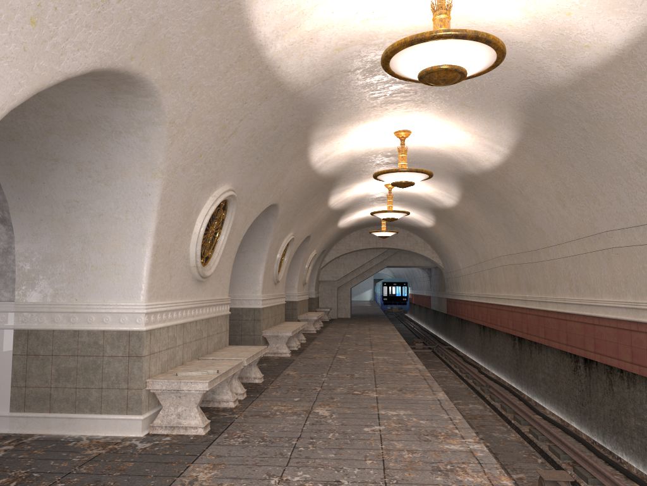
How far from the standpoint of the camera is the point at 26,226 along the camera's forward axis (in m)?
5.37

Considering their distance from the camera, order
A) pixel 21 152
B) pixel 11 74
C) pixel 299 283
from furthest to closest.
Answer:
pixel 299 283, pixel 21 152, pixel 11 74

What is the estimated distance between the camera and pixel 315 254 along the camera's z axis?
19.0 m

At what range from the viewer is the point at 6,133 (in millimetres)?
4802

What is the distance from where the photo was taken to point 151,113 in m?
4.50

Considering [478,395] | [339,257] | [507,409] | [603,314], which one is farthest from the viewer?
[339,257]

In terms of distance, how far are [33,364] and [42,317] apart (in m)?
0.45

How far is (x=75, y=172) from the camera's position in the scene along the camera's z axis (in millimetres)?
5086

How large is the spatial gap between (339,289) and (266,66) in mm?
21207

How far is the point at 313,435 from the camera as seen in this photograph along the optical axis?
526cm

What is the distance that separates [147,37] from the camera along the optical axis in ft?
12.1

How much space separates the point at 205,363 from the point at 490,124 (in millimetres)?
5217

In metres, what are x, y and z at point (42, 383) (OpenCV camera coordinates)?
(-2.67, 1.33, 5.32)

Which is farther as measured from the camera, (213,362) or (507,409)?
(507,409)

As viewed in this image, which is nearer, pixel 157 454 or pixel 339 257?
pixel 157 454

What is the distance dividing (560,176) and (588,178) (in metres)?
0.73

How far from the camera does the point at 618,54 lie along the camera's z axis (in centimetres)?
510

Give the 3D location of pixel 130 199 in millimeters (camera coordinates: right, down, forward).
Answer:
(-1794, -402, 5208)

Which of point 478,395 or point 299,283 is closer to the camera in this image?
point 478,395

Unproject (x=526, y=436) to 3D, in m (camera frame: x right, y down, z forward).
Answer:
(3.40, 3.23, 9.37)

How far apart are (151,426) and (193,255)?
1982mm

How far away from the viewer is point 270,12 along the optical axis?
452cm

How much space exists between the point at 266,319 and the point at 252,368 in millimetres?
3600
